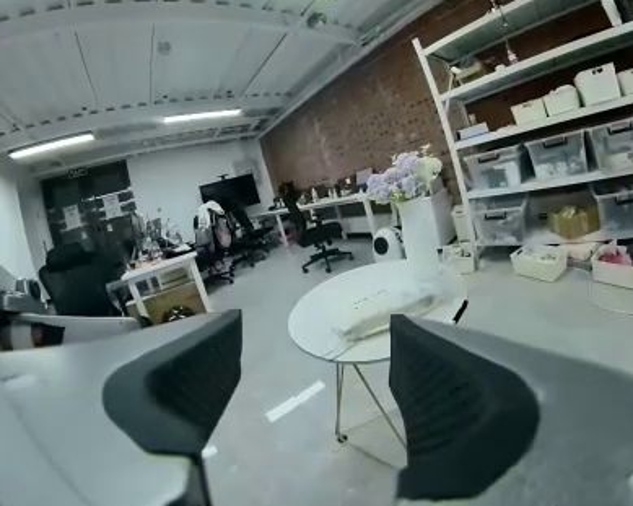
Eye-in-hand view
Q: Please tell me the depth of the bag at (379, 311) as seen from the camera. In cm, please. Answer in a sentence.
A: From the lens, the bag at (379, 311) is about 54.6 cm away.
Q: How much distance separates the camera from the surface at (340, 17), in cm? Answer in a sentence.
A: From where the picture was taken, the surface at (340, 17) is about 203.0 cm away.
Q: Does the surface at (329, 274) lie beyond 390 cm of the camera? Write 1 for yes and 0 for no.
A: 0
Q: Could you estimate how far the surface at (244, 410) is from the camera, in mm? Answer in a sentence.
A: The surface at (244, 410) appears at a camera distance of 1225 mm.
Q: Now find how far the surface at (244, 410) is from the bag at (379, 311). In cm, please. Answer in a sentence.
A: As the crow flies, the bag at (379, 311) to the surface at (244, 410) is 110.5 cm.
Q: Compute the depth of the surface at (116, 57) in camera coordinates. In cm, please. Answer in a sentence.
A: The surface at (116, 57) lies at roughly 155.1 cm from the camera.
